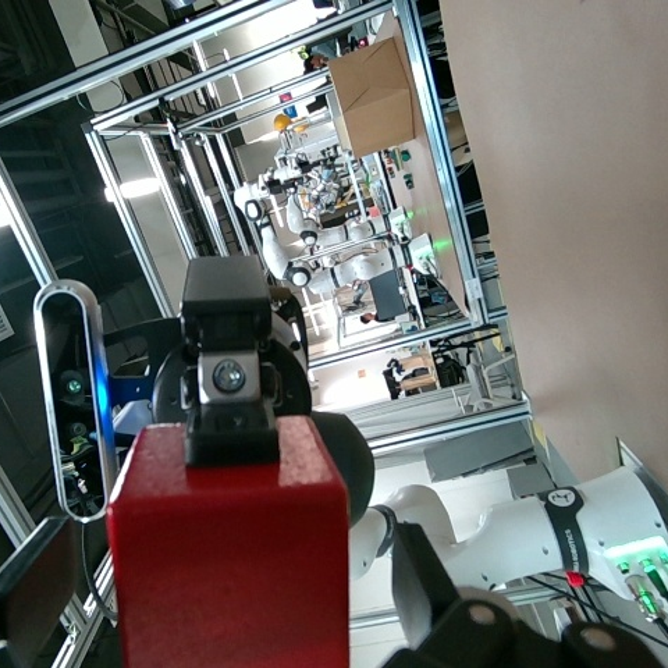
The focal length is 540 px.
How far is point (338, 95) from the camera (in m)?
1.945
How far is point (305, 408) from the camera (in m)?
0.236
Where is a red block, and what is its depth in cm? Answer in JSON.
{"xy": [231, 555], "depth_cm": 10.8}
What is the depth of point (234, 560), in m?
0.108
